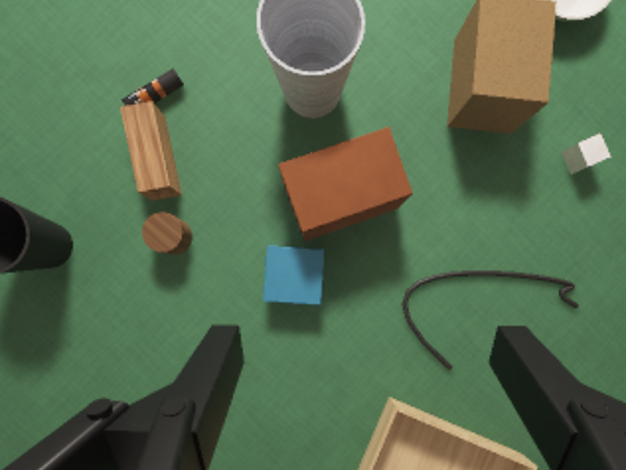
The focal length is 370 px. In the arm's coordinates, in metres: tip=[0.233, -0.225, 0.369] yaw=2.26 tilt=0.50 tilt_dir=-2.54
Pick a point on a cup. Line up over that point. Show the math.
Cup: at (311, 36)
Spot straight below the gripper: (329, 305)
Error right in the image ≈ -0.021 m
Error up in the image ≈ 0.278 m
Image right, in the arm's axes = (cos(yaw), sin(yaw)) = (cos(2.26), sin(2.26)) = (-0.636, 0.772)
Image up, in the arm's axes = (-sin(yaw), cos(yaw)) = (-0.772, -0.636)
Move = error right × image right + error up × image up = -0.021 × (-0.636, 0.772) + 0.278 × (-0.772, -0.636) = (-0.201, -0.193) m
Goal = tip + move = (0.233, -0.225) + (-0.201, -0.193) = (0.032, -0.418) m
Distance to move = √((-0.201)² + (-0.193)²) = 0.279 m
Lined up before the move (within 0.02 m)? 0.279 ≥ 0.02, so no
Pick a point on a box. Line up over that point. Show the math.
Box: at (293, 275)
Spot straight below the gripper: (329, 305)
Error right in the image ≈ -0.039 m
Error up in the image ≈ 0.032 m
Image right, in the arm's axes = (cos(yaw), sin(yaw)) = (cos(2.26), sin(2.26)) = (-0.636, 0.772)
Image up, in the arm's axes = (-sin(yaw), cos(yaw)) = (-0.772, -0.636)
Move = error right × image right + error up × image up = -0.039 × (-0.636, 0.772) + 0.032 × (-0.772, -0.636) = (0.000, -0.050) m
Goal = tip + move = (0.233, -0.225) + (0.000, -0.050) = (0.233, -0.275) m
Distance to move = √(0.000² + (-0.050)²) = 0.050 m
Lined up before the move (within 0.02 m)? 0.050 ≥ 0.02, so no
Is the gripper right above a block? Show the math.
Block: at (151, 151)
Spot straight below the gripper: (329, 305)
Error right in the image ≈ -0.184 m
Error up in the image ≈ 0.159 m
Image right, in the arm's axes = (cos(yaw), sin(yaw)) = (cos(2.26), sin(2.26)) = (-0.636, 0.772)
Image up, in the arm's axes = (-sin(yaw), cos(yaw)) = (-0.772, -0.636)
Move = error right × image right + error up × image up = -0.184 × (-0.636, 0.772) + 0.159 × (-0.772, -0.636) = (-0.006, -0.243) m
Goal = tip + move = (0.233, -0.225) + (-0.006, -0.243) = (0.227, -0.468) m
Distance to move = √((-0.006)² + (-0.243)²) = 0.243 m
Lined up (within 0.02 m)? 0.243 ≥ 0.02, so no
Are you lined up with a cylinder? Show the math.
Cylinder: at (166, 234)
Spot straight below the gripper: (329, 305)
Error right in the image ≈ -0.168 m
Error up in the image ≈ 0.074 m
Image right, in the arm's axes = (cos(yaw), sin(yaw)) = (cos(2.26), sin(2.26)) = (-0.636, 0.772)
Image up, in the arm's axes = (-sin(yaw), cos(yaw)) = (-0.772, -0.636)
Move = error right × image right + error up × image up = -0.168 × (-0.636, 0.772) + 0.074 × (-0.772, -0.636) = (0.050, -0.177) m
Goal = tip + move = (0.233, -0.225) + (0.050, -0.177) = (0.283, -0.402) m
Distance to move = √(0.050² + (-0.177)²) = 0.184 m
Lined up (within 0.02 m)? 0.184 ≥ 0.02, so no
